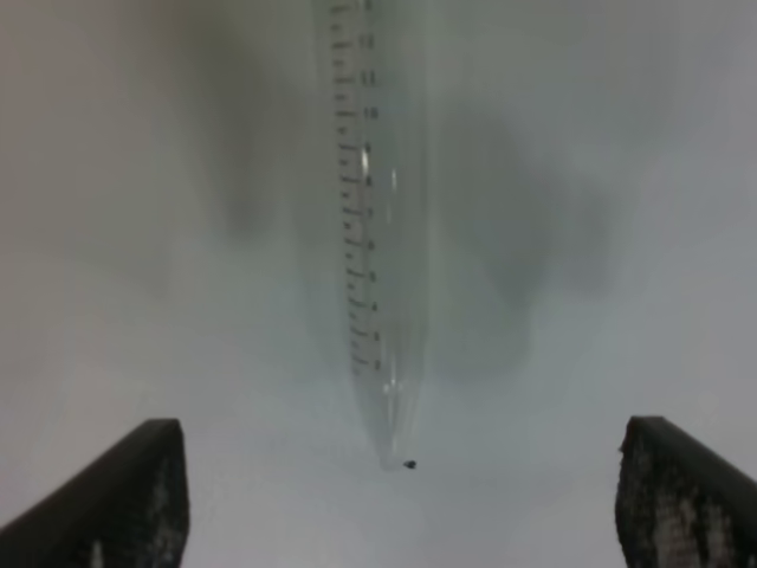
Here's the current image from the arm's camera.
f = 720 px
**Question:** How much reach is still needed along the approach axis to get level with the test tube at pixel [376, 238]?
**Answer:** 56 millimeters

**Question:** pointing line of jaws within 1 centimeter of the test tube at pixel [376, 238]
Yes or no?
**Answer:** no

